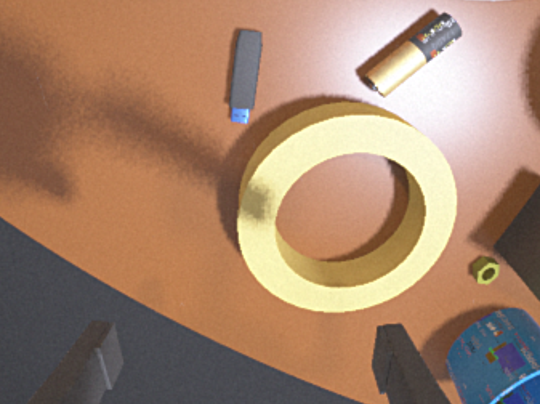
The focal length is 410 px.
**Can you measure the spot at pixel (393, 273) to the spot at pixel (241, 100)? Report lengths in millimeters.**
119 millimetres.

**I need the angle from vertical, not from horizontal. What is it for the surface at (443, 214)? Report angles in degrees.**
90 degrees.

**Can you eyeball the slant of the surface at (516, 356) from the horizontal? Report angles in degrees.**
89 degrees.

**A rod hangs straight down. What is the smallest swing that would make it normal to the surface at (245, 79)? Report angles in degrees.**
1 degree.

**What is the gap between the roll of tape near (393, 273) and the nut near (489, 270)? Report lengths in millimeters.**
49 millimetres.

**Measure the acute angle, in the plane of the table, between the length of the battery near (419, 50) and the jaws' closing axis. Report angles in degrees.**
41 degrees.

